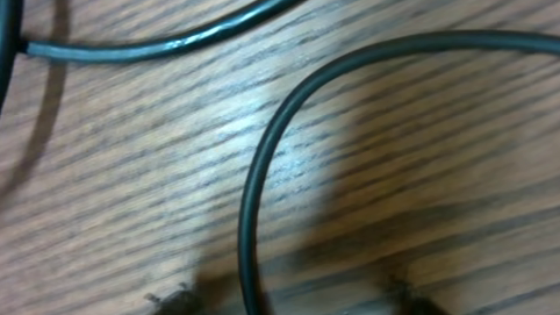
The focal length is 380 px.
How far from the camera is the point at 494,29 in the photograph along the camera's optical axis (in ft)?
0.265

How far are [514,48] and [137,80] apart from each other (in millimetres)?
88

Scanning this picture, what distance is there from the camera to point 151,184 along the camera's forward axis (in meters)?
0.099

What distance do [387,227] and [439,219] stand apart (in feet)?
0.042

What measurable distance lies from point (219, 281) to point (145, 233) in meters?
0.023

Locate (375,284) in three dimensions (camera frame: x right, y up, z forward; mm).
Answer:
(24, -32, 93)

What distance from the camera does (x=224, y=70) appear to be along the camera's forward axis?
0.303 ft

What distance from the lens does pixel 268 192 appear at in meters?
0.094

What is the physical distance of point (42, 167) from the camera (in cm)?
10.4

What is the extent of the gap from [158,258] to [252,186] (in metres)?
0.034

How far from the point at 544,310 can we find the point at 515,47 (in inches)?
2.53

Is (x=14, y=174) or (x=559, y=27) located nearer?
(x=559, y=27)

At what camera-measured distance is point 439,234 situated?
0.291 ft

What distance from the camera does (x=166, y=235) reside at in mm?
100

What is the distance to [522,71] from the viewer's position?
81 mm

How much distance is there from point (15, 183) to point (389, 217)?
9.9 cm

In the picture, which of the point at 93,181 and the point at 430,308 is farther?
the point at 93,181

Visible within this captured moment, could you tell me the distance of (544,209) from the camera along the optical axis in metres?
0.084

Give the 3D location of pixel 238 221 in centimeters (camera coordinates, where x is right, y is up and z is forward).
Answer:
(-1.0, -1.6, 9.6)

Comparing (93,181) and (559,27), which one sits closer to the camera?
(559,27)

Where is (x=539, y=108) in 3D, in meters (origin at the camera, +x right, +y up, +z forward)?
(0.059, 0.011, 0.081)
